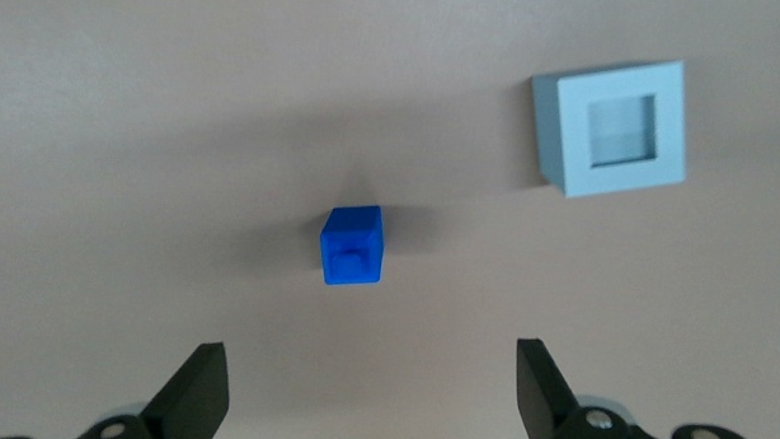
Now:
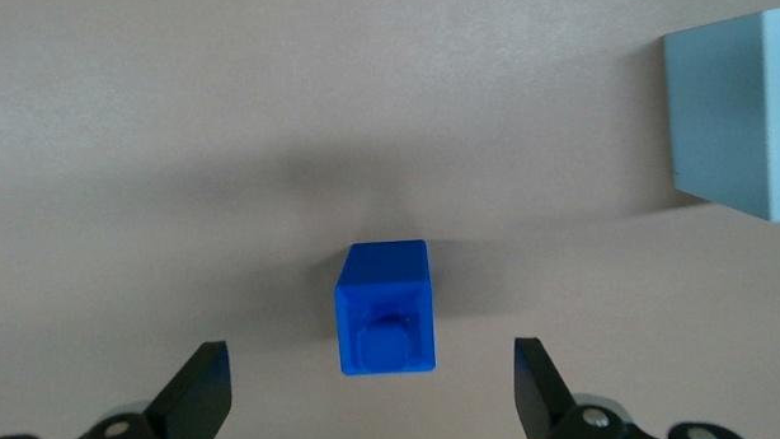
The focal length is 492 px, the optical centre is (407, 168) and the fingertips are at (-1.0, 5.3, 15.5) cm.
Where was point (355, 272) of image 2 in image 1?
[333, 225]
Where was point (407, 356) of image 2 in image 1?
[361, 273]
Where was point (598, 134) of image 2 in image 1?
[491, 138]
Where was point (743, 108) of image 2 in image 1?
[556, 132]
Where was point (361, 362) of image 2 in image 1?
[335, 276]
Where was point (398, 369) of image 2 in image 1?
[356, 281]
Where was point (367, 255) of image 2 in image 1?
[342, 214]
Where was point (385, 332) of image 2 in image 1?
[348, 258]
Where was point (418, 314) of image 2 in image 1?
[368, 248]
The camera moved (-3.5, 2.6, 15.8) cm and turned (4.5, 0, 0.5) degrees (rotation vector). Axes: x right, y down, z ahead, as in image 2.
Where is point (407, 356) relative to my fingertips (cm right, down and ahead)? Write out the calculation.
In image 1: (361, 273)
Lens distortion: small
Without the rotation = (361, 273) rotated by (-4.5, 0, -0.5) degrees = (361, 315)
Disparity in x = 361 − 407 = -46 px
Pixels from centre = 361 − 407 = -46 px
Depth = (focal length × move right − pixels from centre × move ahead) ÷ disparity = (492 × (-3.5) − (-46) × 15.8) ÷ (-46) = (-1722 − (-726.8)) ÷ (-46) = -995.2 ÷ (-46) = 21.6 cm
Right of the camera = (x − centre x) × depth ÷ focal length = (407 − 407) × 21.6 ÷ 492 = 0.0 cm
Down from the camera = (y − centre y) × depth ÷ focal length = (356 − 168) × 21.6 ÷ 492 = 8.3 cm
From the fingertips = (right, down, depth) − fingertips = (0.0, 8.3, 21.6) − (-1.0, 5.3, 15.5) = (1.0, 3.0, 6.1) cm
Would closing now pinch that exact spot? no
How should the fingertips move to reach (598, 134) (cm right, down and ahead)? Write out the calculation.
In image 1: (491, 138)
Lens distortion: small
Without the rotation = (491, 138) rotated by (-4.5, 0, -0.5) degrees = (491, 176)
Disparity in x = 491 − 598 = -107 px
Pixels from centre = 491 − 407 = 84 px
Depth = (focal length × move right − pixels from centre × move ahead) ÷ disparity = (492 × (-3.5) − 84 × 15.8) ÷ (-107) = (-1722 − 1327.2) ÷ (-107) = -3049.2 ÷ (-107) = 28.5 cm
Right of the camera = (x − centre x) × depth ÷ focal length = (598 − 407) × 28.5 ÷ 492 = 11.1 cm
Down from the camera = (y − centre y) × depth ÷ focal length = (134 − 168) × 28.5 ÷ 492 = -2.0 cm
From the fingertips = (right, down, depth) − fingertips = (11.1, -2.0, 28.5) − (-1.0, 5.3, 15.5) = (12.1, -7.3, 13.0) cm
Would closing now pinch that exact spot? no
